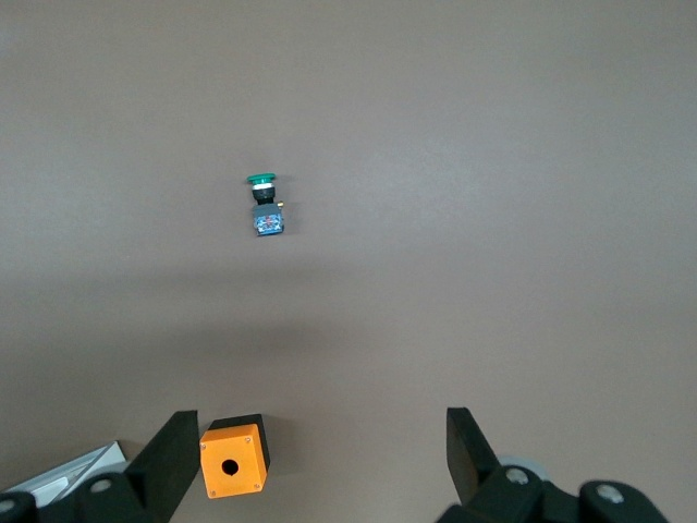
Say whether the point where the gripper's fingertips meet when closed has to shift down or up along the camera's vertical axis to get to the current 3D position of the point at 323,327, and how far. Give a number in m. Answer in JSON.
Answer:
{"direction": "down", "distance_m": 0.029}

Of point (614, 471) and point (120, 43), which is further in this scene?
point (614, 471)

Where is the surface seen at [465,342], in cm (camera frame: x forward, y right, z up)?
(59.0, 16.0, -11.1)

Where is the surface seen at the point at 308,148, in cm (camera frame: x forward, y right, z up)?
(56.1, -5.6, 15.2)

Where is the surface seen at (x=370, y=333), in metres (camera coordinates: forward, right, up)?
(0.588, 0.027, -0.098)

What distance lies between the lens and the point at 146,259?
22.63 inches

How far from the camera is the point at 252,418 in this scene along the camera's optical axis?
594mm

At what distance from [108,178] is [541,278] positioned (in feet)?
1.988

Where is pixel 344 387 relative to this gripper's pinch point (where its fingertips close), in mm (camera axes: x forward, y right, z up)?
(432, 2, -116)

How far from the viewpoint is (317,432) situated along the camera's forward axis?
60.3cm

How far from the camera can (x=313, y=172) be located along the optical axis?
56.4cm

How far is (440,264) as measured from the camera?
22.75 inches

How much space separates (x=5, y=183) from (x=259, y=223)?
0.352m

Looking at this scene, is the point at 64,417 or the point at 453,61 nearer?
the point at 453,61

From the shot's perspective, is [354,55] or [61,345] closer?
[354,55]

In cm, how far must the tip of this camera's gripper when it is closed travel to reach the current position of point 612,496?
9.9

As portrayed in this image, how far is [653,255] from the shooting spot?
0.578 metres

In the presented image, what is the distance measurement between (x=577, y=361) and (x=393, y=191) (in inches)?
13.98

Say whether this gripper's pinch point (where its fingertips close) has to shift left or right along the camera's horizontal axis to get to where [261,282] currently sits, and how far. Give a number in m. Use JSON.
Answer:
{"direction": "left", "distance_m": 0.112}

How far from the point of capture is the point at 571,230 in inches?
22.59

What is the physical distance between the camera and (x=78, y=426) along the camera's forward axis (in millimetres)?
599

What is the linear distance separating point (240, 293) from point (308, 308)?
0.097 metres

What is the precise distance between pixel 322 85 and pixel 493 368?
453 millimetres

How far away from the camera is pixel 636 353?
23.33 inches

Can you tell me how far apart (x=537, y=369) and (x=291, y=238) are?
1.288 ft
